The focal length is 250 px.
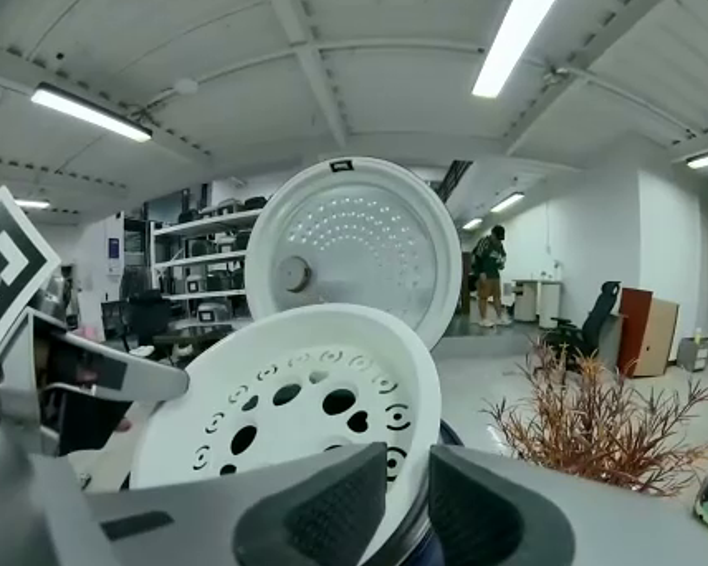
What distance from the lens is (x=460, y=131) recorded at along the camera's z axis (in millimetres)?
2664

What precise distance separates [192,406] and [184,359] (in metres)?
3.271

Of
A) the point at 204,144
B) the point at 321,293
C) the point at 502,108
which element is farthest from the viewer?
the point at 204,144

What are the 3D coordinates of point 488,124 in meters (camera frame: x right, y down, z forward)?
(1.427, -1.880, 2.413)

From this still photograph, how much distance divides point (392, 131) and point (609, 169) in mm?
2712

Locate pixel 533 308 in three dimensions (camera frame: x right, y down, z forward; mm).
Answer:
(2976, 348, 3473)

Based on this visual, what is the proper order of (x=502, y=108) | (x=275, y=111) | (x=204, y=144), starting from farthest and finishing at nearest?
(x=204, y=144), (x=275, y=111), (x=502, y=108)

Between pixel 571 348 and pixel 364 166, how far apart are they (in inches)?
107.03

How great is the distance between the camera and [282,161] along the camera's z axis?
10.477 ft

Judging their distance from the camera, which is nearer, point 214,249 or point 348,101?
point 348,101

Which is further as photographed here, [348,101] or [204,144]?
[204,144]

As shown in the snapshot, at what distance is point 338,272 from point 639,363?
128.41 inches

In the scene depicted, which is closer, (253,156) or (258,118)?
(258,118)

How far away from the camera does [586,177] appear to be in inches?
94.49

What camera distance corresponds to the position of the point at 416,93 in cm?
212.9

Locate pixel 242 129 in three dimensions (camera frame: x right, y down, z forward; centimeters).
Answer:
(-134.3, -178.9, 274.8)

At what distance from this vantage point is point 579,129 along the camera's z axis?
194.6 centimetres

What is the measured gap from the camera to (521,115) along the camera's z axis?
207.5 centimetres

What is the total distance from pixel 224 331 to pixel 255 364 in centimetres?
280.6

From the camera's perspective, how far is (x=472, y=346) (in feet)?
9.771

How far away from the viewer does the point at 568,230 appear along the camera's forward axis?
9.364ft

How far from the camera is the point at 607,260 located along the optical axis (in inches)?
82.14

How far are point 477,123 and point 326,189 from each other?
3.061 m
